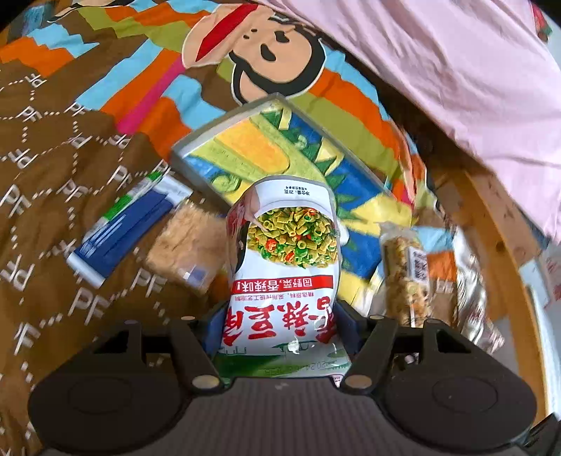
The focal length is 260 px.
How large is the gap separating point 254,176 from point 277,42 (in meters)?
0.332

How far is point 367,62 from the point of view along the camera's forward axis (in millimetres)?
490

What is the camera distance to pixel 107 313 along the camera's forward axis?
0.588 ft

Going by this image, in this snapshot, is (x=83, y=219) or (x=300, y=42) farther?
(x=300, y=42)

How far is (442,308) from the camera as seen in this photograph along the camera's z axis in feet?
1.200

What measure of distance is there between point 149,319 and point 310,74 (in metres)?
0.522

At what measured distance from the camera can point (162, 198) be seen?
27.6cm

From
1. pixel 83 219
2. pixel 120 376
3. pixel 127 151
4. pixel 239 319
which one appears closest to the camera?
pixel 120 376

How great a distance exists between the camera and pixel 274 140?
1.369 feet

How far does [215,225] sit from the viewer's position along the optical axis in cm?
28.2

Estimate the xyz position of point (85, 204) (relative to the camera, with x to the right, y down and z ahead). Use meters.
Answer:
(-0.206, -0.041, 0.213)

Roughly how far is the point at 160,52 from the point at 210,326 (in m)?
0.471

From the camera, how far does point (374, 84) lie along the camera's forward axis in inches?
22.20

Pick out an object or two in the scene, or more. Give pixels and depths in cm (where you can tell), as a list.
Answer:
- blue packet (123, 232): 22.3 cm
- silver wrapper (473, 298): 37.5 cm
- grey-rimmed tray (217, 123): 34.9 cm
- brown blanket (53, 175)
- tan snack packet (186, 249): 25.0 cm
- white snack bag (284, 246): 14.6 cm

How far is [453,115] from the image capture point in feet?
1.620

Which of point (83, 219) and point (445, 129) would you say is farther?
point (445, 129)

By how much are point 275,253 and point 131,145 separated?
25.3 cm

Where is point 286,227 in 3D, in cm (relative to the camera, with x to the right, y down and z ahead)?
(0.2, -0.9, 15.1)
